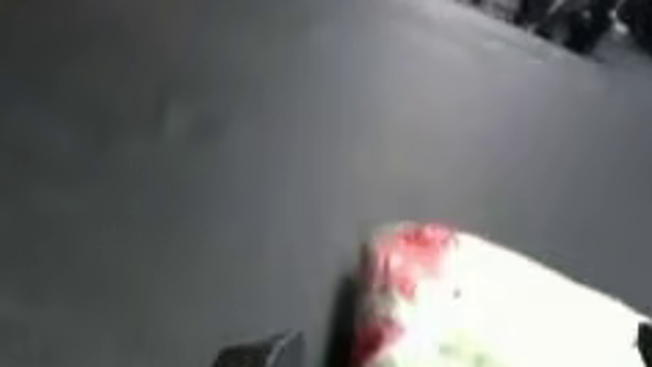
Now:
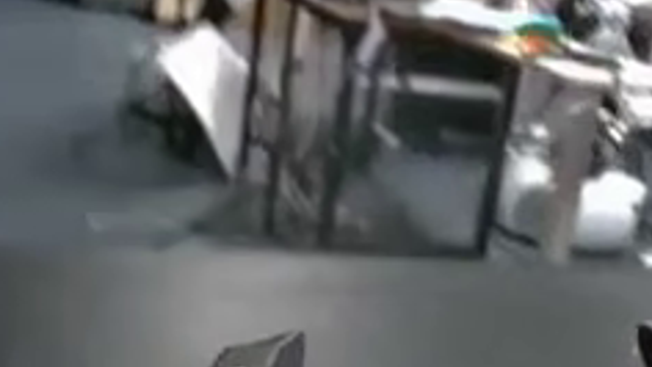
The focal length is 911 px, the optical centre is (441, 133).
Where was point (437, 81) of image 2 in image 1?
out of view
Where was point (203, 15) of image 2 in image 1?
out of view
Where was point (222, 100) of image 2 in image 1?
out of view
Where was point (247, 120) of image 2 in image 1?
out of view
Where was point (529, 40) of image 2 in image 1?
out of view
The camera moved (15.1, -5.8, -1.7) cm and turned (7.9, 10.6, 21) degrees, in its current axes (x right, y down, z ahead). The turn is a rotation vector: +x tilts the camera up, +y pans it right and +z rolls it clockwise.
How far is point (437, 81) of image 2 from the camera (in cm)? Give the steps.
Match in image 1: out of view, so can't triangulate
Estimated depth ≈ 422.0 cm
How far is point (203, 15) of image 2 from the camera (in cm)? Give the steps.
Match in image 1: out of view, so can't triangulate
Estimated depth ≈ 403.7 cm
